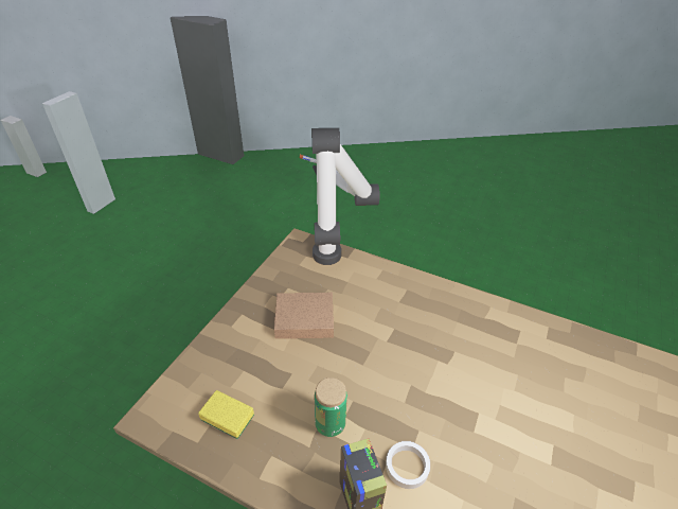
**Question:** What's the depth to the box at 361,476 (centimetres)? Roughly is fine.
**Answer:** 87cm

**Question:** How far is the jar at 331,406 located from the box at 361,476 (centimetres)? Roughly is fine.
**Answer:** 17cm

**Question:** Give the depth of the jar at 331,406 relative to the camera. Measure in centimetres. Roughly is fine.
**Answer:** 101cm

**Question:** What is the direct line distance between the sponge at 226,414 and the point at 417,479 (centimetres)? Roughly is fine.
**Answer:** 46cm

